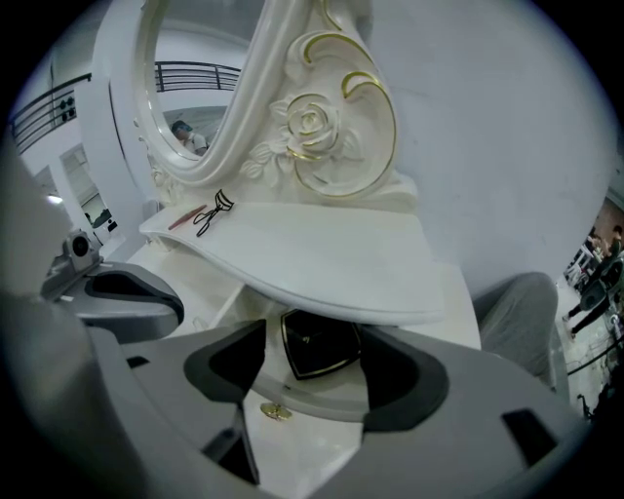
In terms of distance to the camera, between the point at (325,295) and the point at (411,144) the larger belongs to the point at (411,144).
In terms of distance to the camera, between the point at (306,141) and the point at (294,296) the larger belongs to the point at (306,141).
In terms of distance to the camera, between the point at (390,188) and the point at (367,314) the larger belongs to the point at (390,188).
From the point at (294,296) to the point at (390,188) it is 14.7 cm.
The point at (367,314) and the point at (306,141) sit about 15.9 cm from each other.
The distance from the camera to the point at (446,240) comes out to 17.9 cm.
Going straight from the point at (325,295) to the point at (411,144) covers 18.5 cm.
